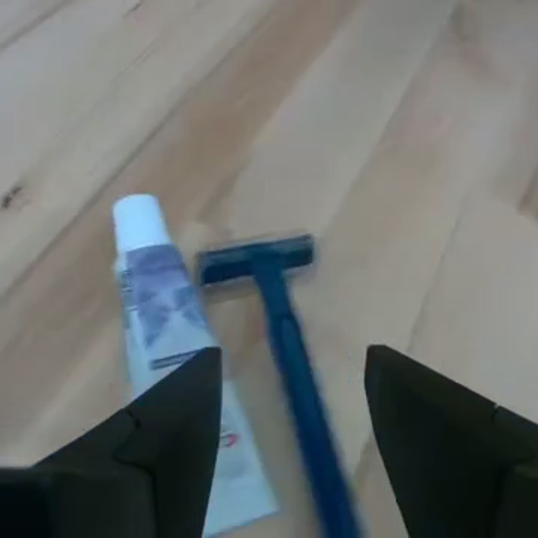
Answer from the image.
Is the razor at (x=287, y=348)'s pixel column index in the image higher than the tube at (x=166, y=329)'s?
yes
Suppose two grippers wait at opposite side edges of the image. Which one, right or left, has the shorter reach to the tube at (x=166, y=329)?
left
